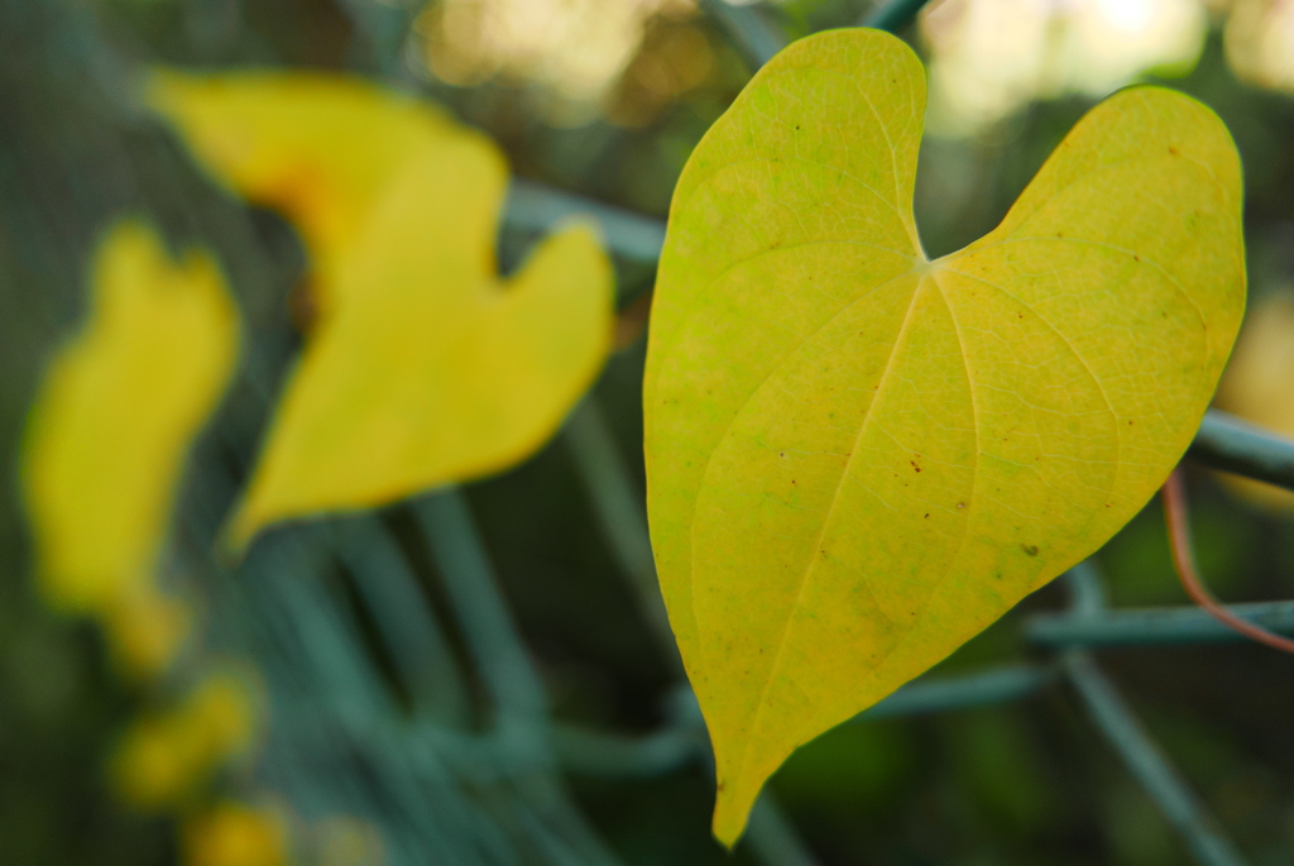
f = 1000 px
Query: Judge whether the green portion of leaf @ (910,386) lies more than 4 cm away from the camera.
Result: yes
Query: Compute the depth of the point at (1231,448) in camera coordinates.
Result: Depth: 9.8 cm.
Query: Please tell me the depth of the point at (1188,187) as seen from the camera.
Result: Somewhere near 8.2 cm.
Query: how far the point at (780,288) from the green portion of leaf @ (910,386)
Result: Straight line: 1.4 cm.
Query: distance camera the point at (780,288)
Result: Approximately 8.7 cm.
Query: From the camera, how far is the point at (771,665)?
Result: Roughly 8.3 cm from the viewpoint.
